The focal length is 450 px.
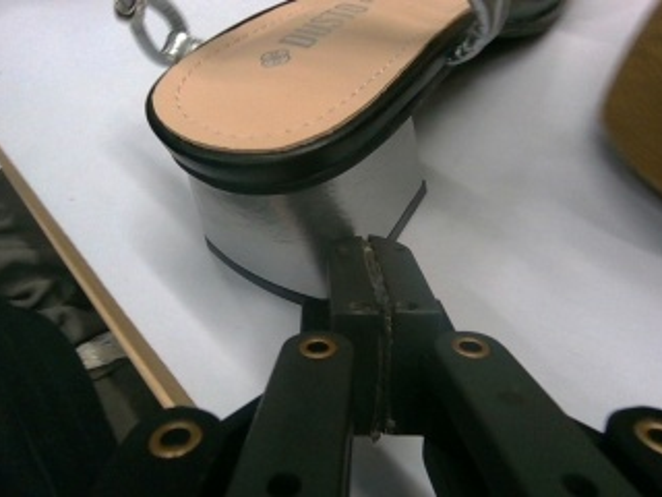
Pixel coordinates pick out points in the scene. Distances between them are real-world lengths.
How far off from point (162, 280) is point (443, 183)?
89 mm

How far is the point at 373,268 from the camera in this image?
8.7 centimetres

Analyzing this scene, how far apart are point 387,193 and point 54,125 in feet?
0.510

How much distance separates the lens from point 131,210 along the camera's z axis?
0.489ft

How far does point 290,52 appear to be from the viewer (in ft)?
0.389

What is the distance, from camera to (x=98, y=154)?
168 millimetres

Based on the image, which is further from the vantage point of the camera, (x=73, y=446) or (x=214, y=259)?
(x=73, y=446)

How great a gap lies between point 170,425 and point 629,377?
97 mm

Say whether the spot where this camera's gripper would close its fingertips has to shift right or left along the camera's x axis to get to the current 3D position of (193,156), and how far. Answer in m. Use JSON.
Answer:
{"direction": "left", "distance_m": 0.038}

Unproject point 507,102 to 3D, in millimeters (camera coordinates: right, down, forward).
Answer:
(61, -50, 154)

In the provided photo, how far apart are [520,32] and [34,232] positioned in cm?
30.2

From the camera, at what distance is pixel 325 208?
0.090m

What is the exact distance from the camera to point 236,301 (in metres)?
0.124

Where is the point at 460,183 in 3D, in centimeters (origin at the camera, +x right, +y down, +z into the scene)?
(3.9, -2.0, 13.7)

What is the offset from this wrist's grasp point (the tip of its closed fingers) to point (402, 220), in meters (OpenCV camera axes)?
(0.012, -0.014, 0.015)

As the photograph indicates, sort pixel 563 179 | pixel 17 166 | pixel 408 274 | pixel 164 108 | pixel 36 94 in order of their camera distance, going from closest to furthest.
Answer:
pixel 408 274, pixel 164 108, pixel 563 179, pixel 17 166, pixel 36 94

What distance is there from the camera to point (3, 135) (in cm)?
18.3

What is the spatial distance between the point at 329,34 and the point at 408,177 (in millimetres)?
45

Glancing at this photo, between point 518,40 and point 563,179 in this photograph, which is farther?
point 518,40

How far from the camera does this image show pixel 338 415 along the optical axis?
0.183 ft

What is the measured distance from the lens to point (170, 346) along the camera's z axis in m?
0.119

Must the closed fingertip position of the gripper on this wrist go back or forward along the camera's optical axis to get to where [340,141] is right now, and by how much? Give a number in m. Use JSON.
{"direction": "back", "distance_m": 0.017}

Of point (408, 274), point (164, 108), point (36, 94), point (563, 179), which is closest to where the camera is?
point (408, 274)

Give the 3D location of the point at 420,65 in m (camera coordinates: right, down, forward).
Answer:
(0.022, -0.045, 0.109)

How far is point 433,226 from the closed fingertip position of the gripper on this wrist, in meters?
0.030

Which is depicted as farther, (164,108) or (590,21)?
(590,21)

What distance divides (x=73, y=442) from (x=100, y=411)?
0.021 meters
